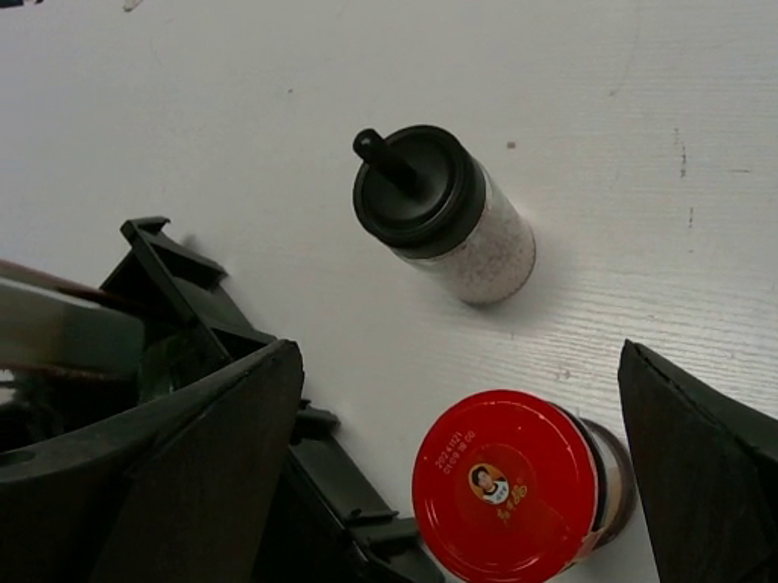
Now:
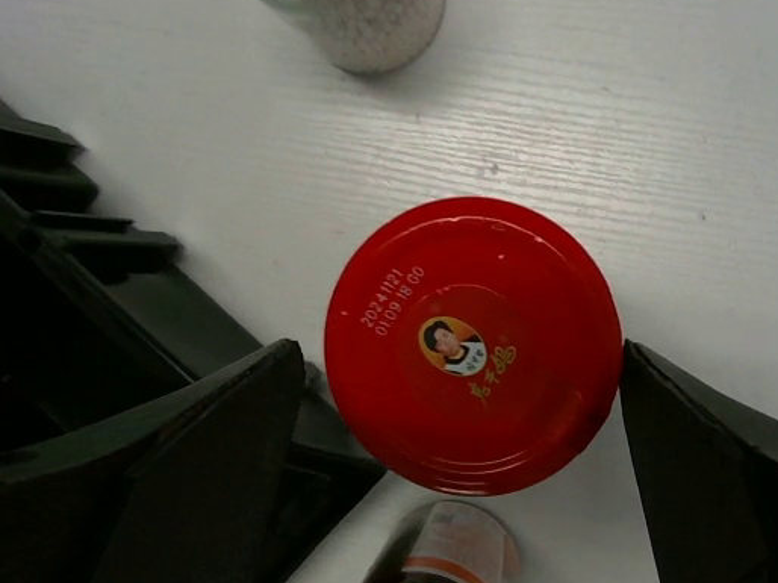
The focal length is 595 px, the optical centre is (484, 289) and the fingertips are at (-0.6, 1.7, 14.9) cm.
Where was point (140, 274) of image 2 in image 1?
[309, 440]
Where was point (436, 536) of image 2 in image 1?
out of view
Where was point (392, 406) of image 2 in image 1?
[450, 522]
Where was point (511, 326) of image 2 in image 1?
[525, 472]
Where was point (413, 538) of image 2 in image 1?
out of view
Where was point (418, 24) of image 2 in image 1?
[513, 273]
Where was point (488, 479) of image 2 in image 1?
[515, 575]
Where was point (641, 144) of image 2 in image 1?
[680, 358]
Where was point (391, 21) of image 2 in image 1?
[493, 272]
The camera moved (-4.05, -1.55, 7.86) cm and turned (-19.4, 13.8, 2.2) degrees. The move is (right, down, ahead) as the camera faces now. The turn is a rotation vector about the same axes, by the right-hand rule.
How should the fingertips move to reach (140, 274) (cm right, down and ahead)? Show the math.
Match in image 1: (309, 440)
Lens distortion: small
With the camera's turn undone = (309, 440) rotated by (19.4, -13.8, -2.2) degrees = (148, 249)
Disparity in y = 249 − 274 = -25 px
Pixels from centre = 249 − 289 = -40 px
Depth = (focal length × move down − pixels from centre × move ahead) / disparity = (595 × (-1.55) − (-40) × 7.86) / (-25) = (-922.25 − (-314.4)) / (-25) = -607.85 / (-25) = 24.3 cm
Right of the camera ≈ -14.3 cm
Down from the camera ≈ -0.6 cm
Offset = (right, down, depth) − fingertips = (-14.3, -0.6, 24.3) − (-0.6, 1.7, 14.9) = (-13.7, -2.3, 9.4) cm
Between the fingers? no
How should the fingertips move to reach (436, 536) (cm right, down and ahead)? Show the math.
Match in image 1: out of view, so can't triangulate
Estimated depth ≈ 22.7 cm
Right of the camera = (x − centre x) × depth / focal length = (436 − 484) × 22.7 / 595 = -1.8 cm
Down from the camera = (y − centre y) × depth / focal length = (536 − 289) × 22.7 / 595 = 9.4 cm
Offset = (right, down, depth) − fingertips = (-1.8, 9.4, 22.7) − (-0.6, 1.7, 14.9) = (-1.2, 7.7, 7.8) cm
Between the fingers? no
